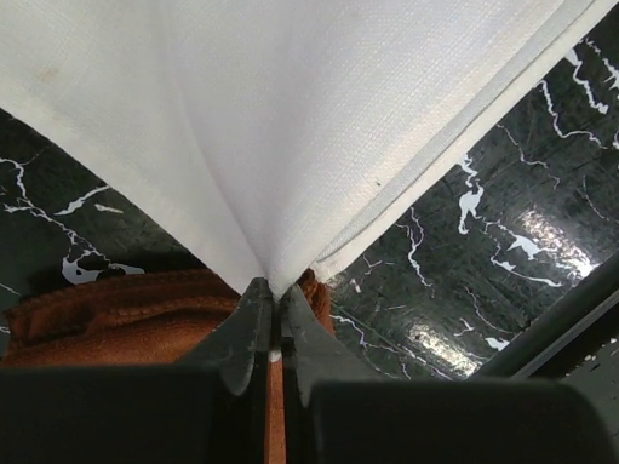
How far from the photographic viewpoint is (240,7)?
161 millimetres

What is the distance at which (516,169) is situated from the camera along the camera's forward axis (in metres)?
0.21

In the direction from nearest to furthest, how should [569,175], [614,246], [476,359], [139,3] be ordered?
1. [139,3]
2. [569,175]
3. [614,246]
4. [476,359]

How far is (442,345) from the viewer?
0.24 metres

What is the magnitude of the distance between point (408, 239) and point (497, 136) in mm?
57

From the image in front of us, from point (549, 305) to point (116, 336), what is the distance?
20.6cm

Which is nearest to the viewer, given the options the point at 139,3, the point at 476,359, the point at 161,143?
the point at 139,3

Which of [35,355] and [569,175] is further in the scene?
[569,175]

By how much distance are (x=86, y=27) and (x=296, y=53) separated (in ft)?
0.24

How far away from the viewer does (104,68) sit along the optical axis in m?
0.17

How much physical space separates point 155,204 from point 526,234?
166mm

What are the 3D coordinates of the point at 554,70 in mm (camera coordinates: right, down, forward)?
(96, -63, 188)

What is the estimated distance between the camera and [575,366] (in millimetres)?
262

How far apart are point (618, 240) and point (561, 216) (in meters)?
0.04

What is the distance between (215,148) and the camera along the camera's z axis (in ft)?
0.59

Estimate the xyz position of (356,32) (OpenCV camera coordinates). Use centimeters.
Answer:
(1.6, -7.0, 16.6)

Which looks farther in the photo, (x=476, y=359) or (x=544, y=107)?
(x=476, y=359)

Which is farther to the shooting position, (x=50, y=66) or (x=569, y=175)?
(x=569, y=175)

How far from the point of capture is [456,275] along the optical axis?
8.93 inches

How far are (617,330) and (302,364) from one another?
0.24m

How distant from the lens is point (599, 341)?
0.26 metres

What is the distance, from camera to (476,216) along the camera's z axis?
21.4 centimetres

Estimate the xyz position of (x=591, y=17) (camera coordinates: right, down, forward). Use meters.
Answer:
(0.102, -0.078, 0.174)
